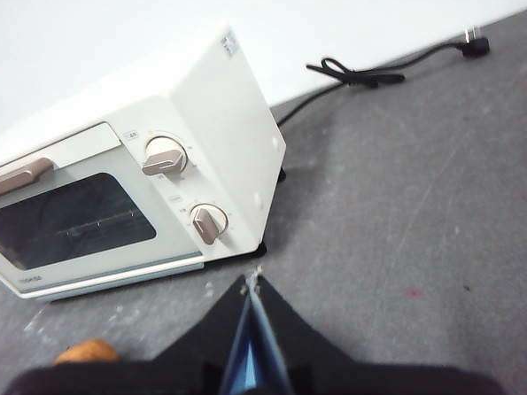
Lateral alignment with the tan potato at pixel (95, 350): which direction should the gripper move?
Left.
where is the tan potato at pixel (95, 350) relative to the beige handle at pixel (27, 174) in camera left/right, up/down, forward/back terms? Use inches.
Right by 2.4in / down by 6.2in / back by 0.2in.
